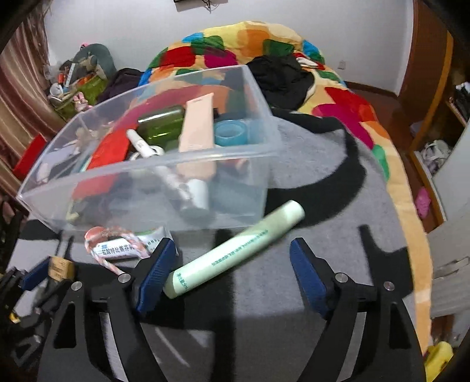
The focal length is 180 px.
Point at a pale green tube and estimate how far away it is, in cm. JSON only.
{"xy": [235, 248], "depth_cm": 10.9}
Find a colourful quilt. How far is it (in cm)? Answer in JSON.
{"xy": [264, 44], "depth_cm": 55.5}
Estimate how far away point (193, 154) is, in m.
0.07
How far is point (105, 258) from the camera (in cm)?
11.4
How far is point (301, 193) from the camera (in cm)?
14.2
